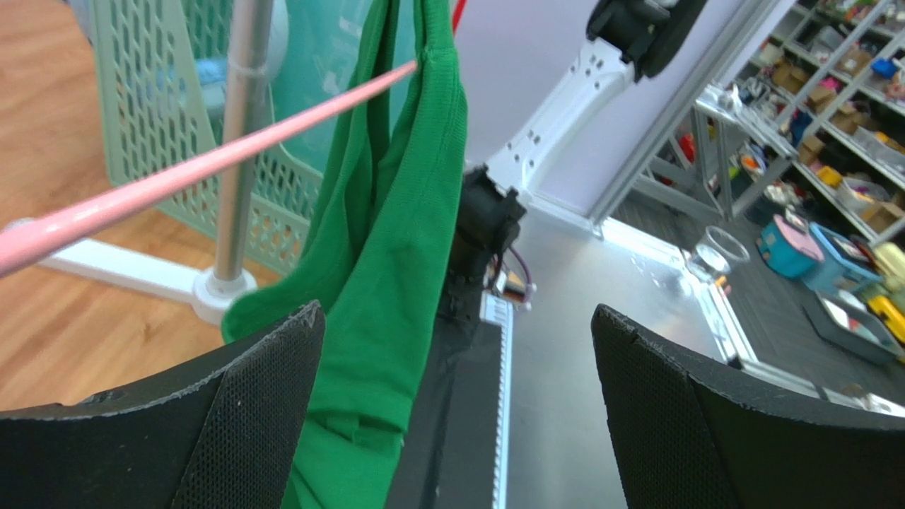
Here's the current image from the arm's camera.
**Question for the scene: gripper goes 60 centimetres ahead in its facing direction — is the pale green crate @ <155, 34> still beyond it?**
No

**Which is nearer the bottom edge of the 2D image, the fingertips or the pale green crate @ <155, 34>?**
The fingertips

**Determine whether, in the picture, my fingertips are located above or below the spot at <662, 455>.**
Above

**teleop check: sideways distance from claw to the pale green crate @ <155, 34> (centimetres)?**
26.1 centimetres to the left

